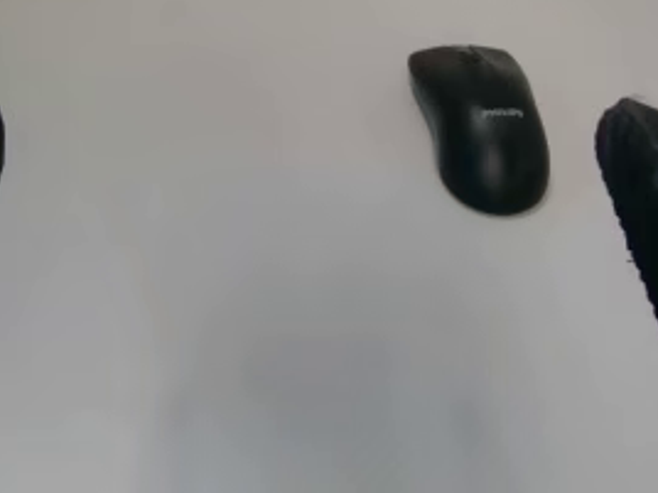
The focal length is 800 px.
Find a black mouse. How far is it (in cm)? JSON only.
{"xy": [467, 79], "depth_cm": 40.4}
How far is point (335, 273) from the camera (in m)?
0.36
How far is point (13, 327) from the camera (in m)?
0.34
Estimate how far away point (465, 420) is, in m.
0.31
